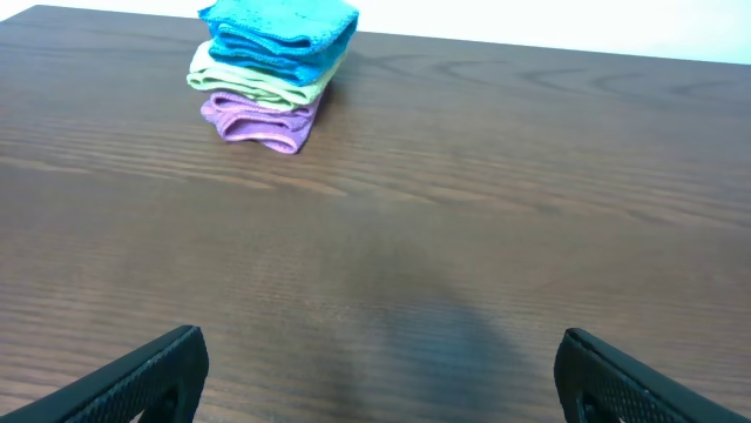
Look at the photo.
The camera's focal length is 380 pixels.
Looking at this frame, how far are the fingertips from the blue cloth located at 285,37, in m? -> 0.291m
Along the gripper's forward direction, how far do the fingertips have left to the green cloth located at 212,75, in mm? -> 280mm
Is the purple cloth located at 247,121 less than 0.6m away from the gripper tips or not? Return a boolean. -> True
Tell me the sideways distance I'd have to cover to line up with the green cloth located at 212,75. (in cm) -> Left 14.5cm
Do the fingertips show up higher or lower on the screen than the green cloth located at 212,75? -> Lower
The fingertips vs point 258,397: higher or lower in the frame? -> Higher
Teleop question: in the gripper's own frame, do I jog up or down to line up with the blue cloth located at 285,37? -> Up
